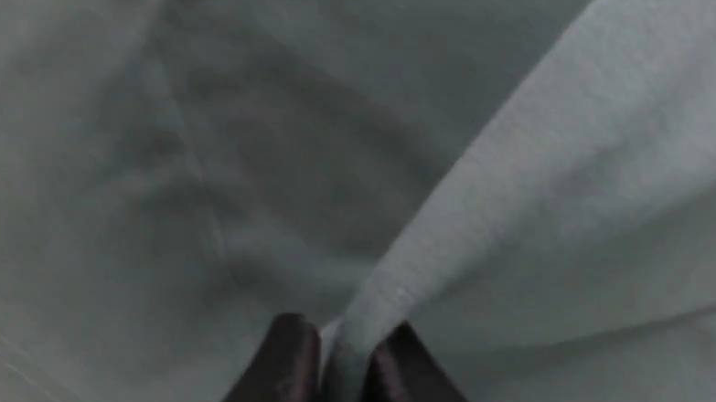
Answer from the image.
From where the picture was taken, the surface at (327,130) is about 21.6 cm away.
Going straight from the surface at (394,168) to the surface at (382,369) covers 12.1 cm.
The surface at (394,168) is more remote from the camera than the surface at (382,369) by 11.8 cm.
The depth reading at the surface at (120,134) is 22.7 cm.
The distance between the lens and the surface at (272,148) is 22.0 cm.
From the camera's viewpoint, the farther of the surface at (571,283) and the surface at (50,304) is the surface at (50,304).
